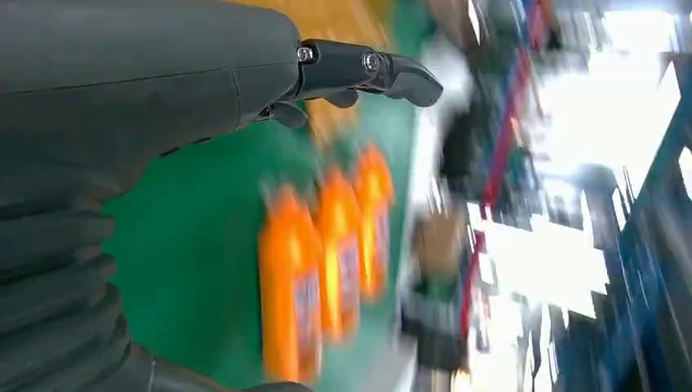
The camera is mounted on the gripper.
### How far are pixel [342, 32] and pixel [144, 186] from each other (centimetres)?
35 centimetres.

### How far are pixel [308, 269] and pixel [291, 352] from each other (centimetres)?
10 centimetres.

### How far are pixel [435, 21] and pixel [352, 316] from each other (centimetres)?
72 centimetres.

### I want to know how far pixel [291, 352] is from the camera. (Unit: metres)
0.43 metres.

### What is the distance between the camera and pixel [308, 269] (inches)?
17 inches.

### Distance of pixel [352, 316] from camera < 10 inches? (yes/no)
No.

